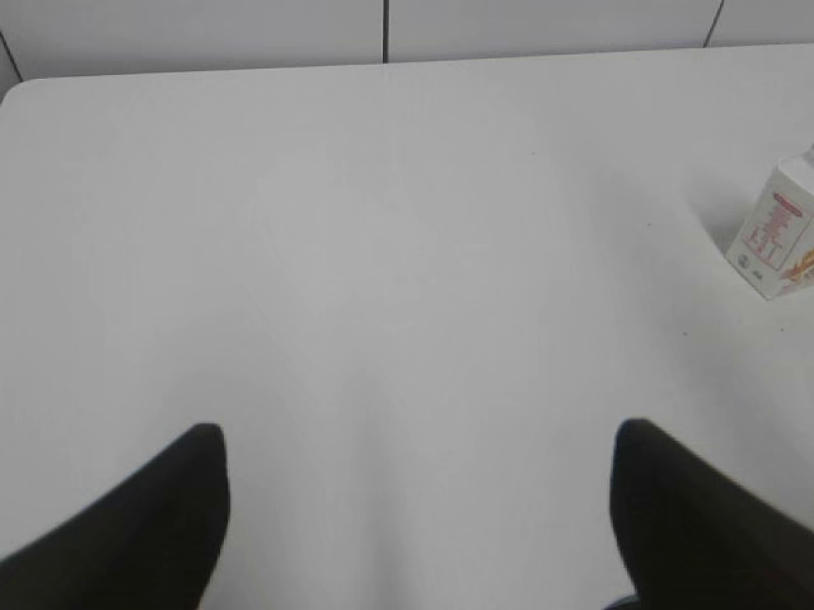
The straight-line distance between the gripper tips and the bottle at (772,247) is 38.5 cm.
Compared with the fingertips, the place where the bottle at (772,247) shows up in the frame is higher.
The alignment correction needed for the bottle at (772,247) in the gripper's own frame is 23.6 cm to the right and 5.1 cm down.
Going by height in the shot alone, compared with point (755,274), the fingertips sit lower.
